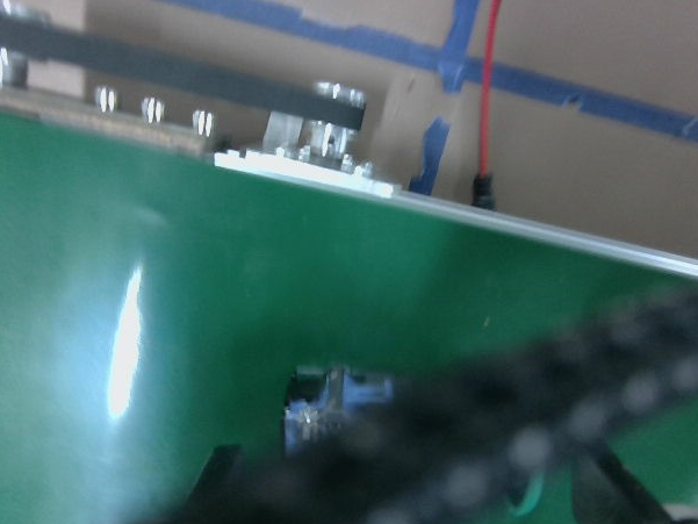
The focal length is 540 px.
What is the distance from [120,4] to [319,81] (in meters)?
0.084

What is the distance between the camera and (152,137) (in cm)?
15.8

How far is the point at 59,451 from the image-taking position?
0.602 ft

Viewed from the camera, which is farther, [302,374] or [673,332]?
[302,374]

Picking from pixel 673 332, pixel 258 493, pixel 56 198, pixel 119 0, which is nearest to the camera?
pixel 258 493

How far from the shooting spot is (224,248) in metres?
0.166

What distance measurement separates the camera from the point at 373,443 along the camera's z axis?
0.086 meters

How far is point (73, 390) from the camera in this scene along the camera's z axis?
178mm

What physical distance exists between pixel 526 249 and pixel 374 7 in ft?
0.389

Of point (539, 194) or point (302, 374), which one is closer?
point (302, 374)

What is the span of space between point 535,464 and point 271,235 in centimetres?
10.3

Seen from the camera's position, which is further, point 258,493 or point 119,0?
point 119,0

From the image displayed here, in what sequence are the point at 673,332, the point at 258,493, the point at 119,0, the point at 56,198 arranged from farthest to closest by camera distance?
the point at 119,0 → the point at 56,198 → the point at 673,332 → the point at 258,493

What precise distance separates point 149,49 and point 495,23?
0.138 metres

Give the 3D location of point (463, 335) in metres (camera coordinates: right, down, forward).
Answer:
(0.038, 0.024, 0.175)

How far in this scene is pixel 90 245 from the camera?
0.541 feet

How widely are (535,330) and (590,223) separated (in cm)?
9.1

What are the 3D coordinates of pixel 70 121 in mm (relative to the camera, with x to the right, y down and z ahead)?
(-81, -41, 157)

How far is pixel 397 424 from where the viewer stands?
0.089 metres

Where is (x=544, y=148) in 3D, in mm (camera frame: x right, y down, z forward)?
(85, -50, 232)

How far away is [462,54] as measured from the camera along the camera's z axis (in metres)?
0.221

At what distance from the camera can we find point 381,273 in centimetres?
16.9

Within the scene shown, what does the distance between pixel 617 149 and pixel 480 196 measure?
64mm
